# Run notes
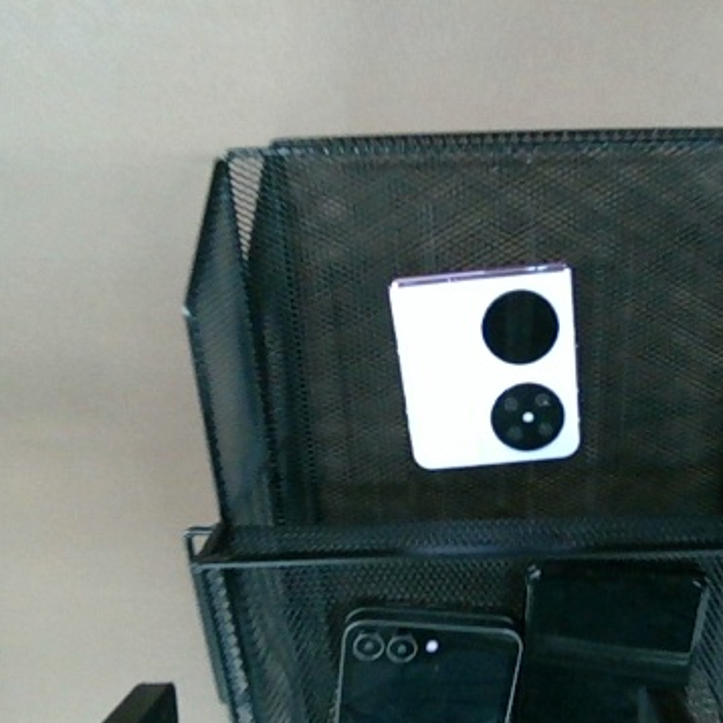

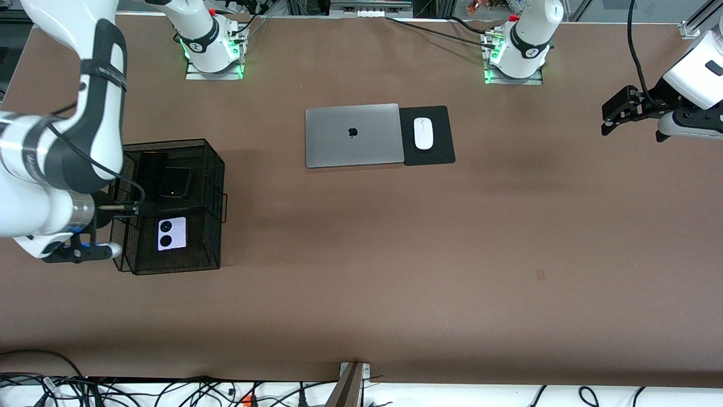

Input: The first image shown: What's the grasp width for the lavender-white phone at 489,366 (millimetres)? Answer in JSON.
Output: {"result_mm": 73}
